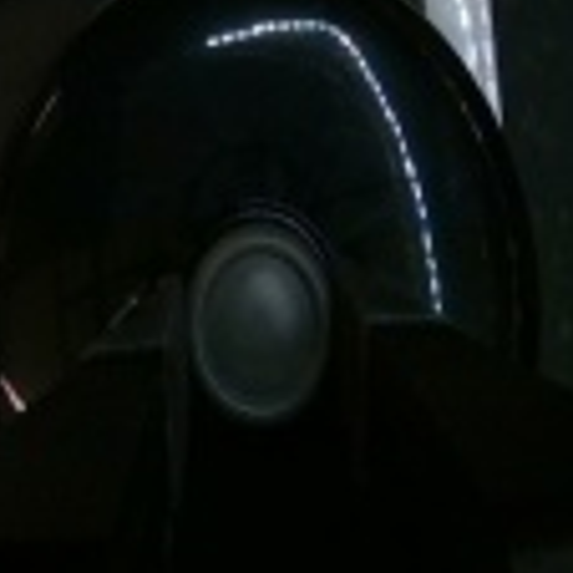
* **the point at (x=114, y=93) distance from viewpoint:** 14cm.
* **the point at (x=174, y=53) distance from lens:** 14cm.
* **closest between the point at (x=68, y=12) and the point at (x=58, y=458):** The point at (x=58, y=458).
